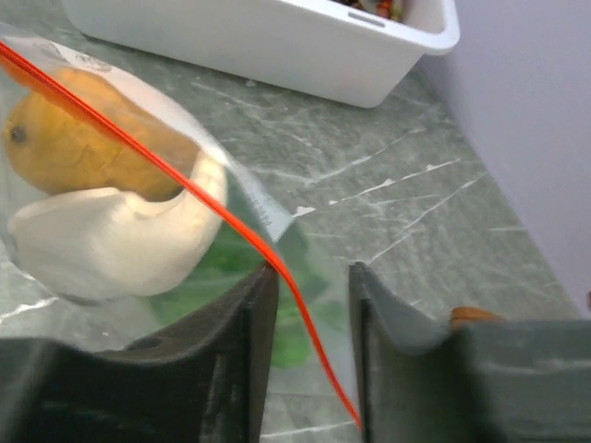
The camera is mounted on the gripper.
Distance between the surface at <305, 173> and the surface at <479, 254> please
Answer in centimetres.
23.6

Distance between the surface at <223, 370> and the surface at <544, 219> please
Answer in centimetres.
53.6

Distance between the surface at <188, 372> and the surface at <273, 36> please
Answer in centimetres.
40.4

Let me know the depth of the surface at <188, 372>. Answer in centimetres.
6.2

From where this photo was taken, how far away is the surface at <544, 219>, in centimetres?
49.5

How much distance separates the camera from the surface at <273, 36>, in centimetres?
40.7

